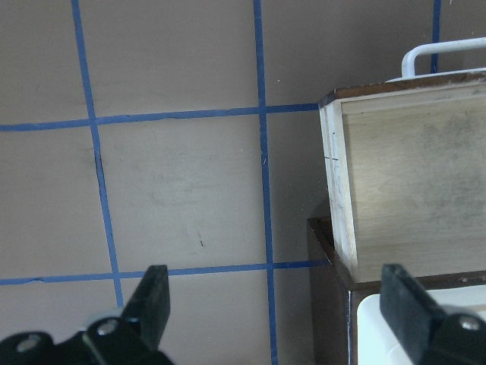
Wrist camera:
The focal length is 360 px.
- the handle up/down from approach axis (gripper frame) (inches; use signs: + is down): -5
- lateral correction for the handle: right
- fingers to the handle forward along the approach axis (inches): 9
